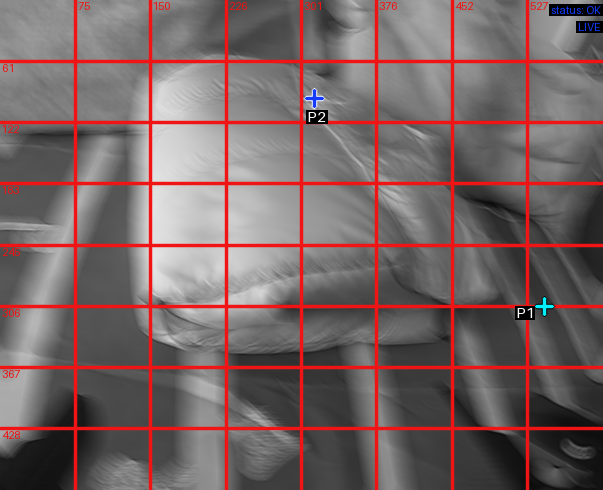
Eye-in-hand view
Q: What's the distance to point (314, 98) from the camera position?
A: 353 mm
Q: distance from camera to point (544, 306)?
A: 453 mm
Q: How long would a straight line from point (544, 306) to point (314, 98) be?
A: 383 mm
